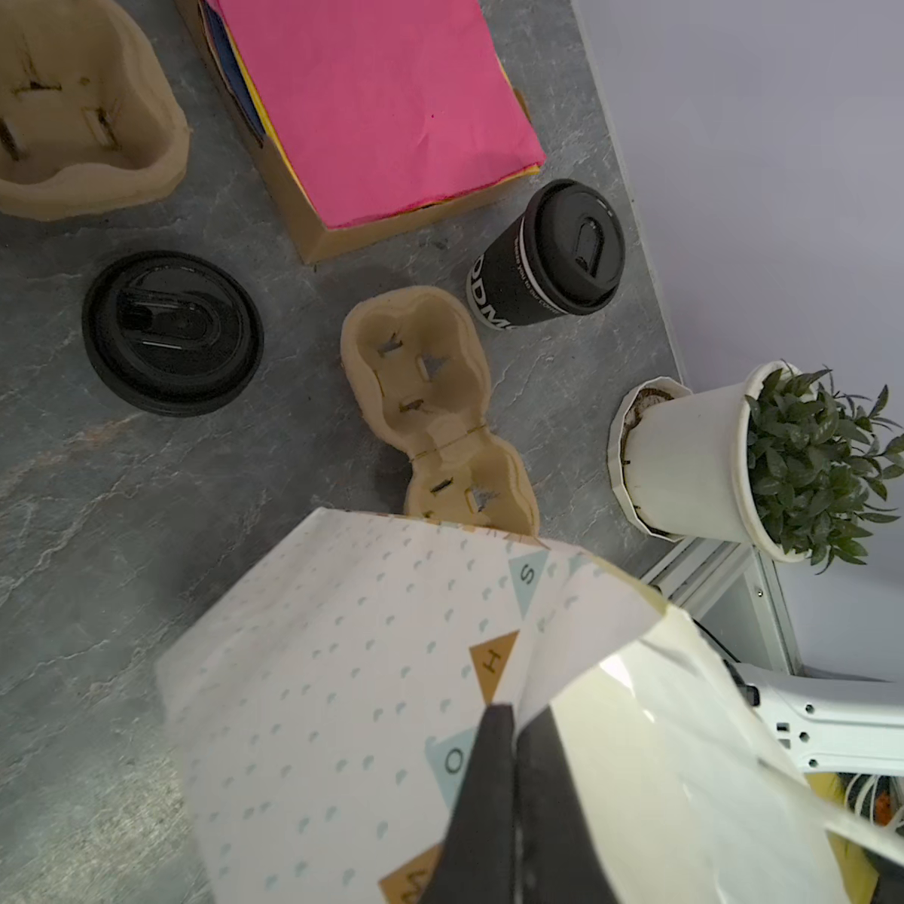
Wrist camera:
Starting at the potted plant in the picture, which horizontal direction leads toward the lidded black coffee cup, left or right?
Left

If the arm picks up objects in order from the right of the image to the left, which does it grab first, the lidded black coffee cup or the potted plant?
The potted plant

